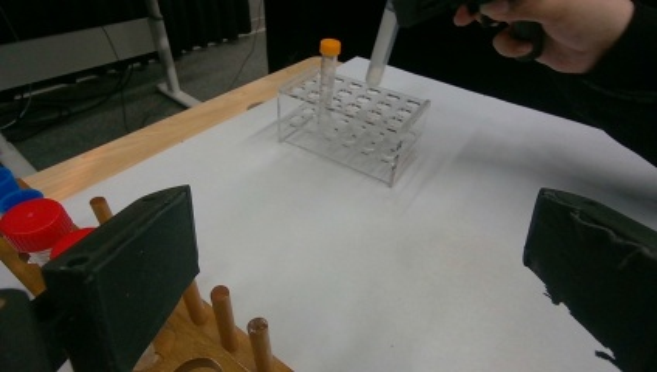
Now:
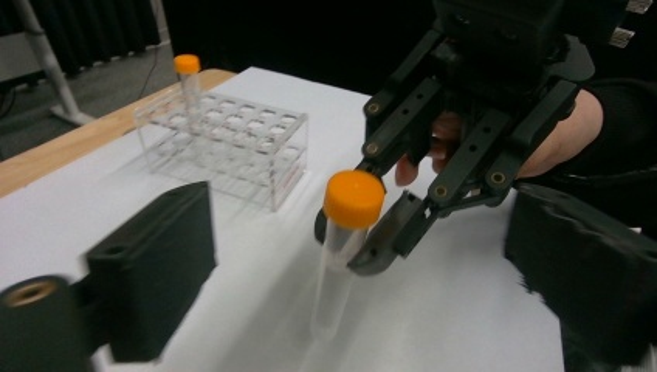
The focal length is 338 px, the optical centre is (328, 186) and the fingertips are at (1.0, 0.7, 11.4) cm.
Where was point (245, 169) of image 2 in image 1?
[368, 145]
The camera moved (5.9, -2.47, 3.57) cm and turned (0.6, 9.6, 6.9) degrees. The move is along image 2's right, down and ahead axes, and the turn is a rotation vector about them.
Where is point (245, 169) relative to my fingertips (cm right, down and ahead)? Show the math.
Match in image 1: (368, 145)
Lens distortion: small
With the camera's turn undone = (368, 145) rotated by (-0.6, -9.6, -6.9) degrees = (306, 148)
Parallax in x = 306 - 245 = 61 px
Pixels from centre = 306 - 328 = -22 px
Depth = (focal length * move right - pixels from centre * move ahead) / parallax = (338 * 5.9 - (-22) * 3.57) / 61 = (1994.2 - (-78.54)) / 61 = 2072.74 / 61 = 34.0 cm
Right of the camera = (x - centre x) * depth / focal length = (245 - 328) * 34.0 / 338 = -8.3 cm
Down from the camera = (y - centre y) * depth / focal length = (169 - 186) * 34.0 / 338 = -1.7 cm
From the fingertips = (right, down, depth) - fingertips = (-8.3, -1.7, 34.0) - (1.0, 0.7, 11.4) = (-9.3, -2.4, 22.6) cm
Between the fingers? no
